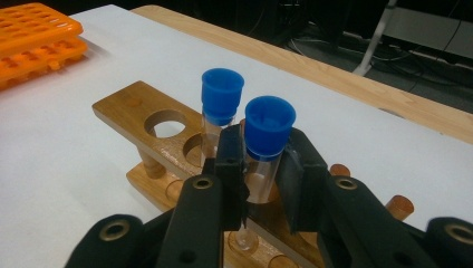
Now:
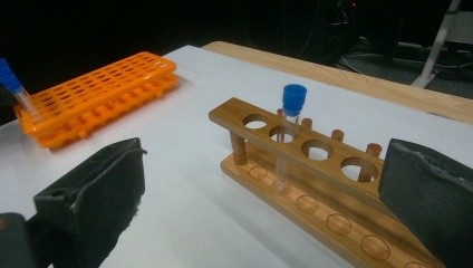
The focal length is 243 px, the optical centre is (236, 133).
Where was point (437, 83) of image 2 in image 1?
[372, 73]
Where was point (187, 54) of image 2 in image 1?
[109, 15]
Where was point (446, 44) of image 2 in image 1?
[382, 37]
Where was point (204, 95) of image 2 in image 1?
[122, 71]
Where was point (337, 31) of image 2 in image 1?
[288, 13]
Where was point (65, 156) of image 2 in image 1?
out of view
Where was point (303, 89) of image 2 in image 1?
[239, 81]
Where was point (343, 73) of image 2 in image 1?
[294, 56]
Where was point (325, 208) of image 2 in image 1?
[266, 246]
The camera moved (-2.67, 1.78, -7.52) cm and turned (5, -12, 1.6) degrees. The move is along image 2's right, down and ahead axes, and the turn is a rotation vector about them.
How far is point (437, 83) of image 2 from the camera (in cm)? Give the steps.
Match in image 1: (372, 73)
Lens distortion: small
Without the rotation = (372, 73) rotated by (-5, 12, -1.6) degrees = (443, 83)
Shift in x = 443 - 437 = 6 px, too small to triangulate
Depth ≈ 143.7 cm
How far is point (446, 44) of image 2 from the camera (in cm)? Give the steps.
Match in image 1: (382, 37)
Lens distortion: small
Without the rotation = (382, 37) rotated by (-5, 12, -1.6) degrees = (452, 42)
Shift in x = 452 - 446 = 6 px, too small to triangulate
Depth ≈ 167.5 cm
